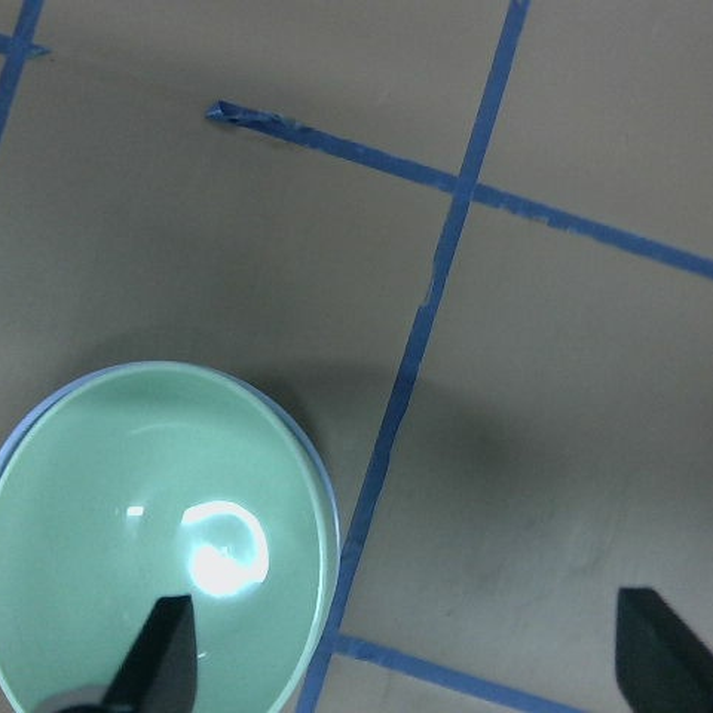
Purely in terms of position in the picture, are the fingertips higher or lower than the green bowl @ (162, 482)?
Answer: In the picture, the fingertips appear lower than the green bowl @ (162, 482).
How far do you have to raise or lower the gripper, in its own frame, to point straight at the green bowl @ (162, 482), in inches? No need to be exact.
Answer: 1 inch down.
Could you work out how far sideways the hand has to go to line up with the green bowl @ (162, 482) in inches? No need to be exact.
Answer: 4 inches to the left.
